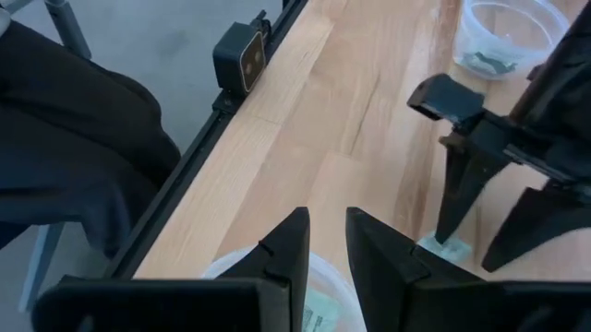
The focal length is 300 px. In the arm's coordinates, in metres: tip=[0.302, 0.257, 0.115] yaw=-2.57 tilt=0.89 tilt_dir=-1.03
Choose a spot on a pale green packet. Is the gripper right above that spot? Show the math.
Pale green packet: at (320, 307)
Spot straight below the gripper: (304, 280)
Gap right in the picture: about 0.011 m
Gap up in the picture: about -0.019 m
Picture right, in the arm's axes = (cos(yaw), sin(yaw)) = (cos(-2.57), sin(-2.57)) = (-0.841, -0.541)
Picture up, in the arm's axes = (-sin(yaw), cos(yaw)) = (0.541, -0.841)
Move = gap right * picture right + gap up * picture up = 0.011 * (-0.841, -0.541) + (-0.019) * (0.541, -0.841) = (-0.020, 0.010) m
Goal = tip + move = (0.302, 0.257) + (-0.020, 0.010) = (0.282, 0.267) m
Distance to move = sqrt((-0.020)^2 + 0.010^2) = 0.022 m
Lined up (within 0.02 m)? 0.022 >= 0.02, so no
